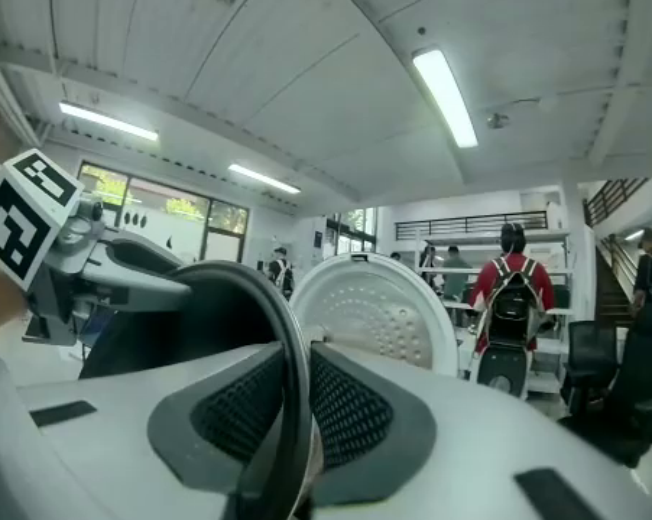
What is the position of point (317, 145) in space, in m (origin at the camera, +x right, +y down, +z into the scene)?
(-0.093, -1.509, 2.632)

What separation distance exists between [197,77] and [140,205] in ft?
9.373

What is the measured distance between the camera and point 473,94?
4.914ft

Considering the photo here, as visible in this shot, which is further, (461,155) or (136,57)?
(461,155)

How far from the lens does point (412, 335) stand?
24.9cm

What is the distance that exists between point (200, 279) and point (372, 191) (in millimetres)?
4129

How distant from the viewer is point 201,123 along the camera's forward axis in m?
1.937

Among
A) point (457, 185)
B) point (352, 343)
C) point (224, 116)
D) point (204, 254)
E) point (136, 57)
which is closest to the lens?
point (352, 343)

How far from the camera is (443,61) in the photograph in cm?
95.0

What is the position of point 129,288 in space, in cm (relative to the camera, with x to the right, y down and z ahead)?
(-14.9, 2.6, 13.0)

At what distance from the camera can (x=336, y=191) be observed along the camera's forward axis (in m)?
3.715

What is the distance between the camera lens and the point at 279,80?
1.575 meters

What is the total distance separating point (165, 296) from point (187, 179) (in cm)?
443.1

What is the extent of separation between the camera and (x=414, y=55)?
97.7cm

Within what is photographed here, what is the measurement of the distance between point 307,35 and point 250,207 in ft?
12.488

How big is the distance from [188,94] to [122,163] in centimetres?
235.0

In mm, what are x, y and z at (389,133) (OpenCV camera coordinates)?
(770, -1447, 2261)

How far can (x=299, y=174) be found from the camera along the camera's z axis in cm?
314.7

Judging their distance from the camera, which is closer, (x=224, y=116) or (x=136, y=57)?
(x=136, y=57)

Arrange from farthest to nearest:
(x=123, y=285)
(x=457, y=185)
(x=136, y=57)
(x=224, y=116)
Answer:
(x=457, y=185)
(x=224, y=116)
(x=136, y=57)
(x=123, y=285)

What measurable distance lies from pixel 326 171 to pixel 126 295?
355.3 cm

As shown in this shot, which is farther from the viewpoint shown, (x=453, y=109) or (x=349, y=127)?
(x=349, y=127)

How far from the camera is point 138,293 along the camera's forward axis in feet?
0.442
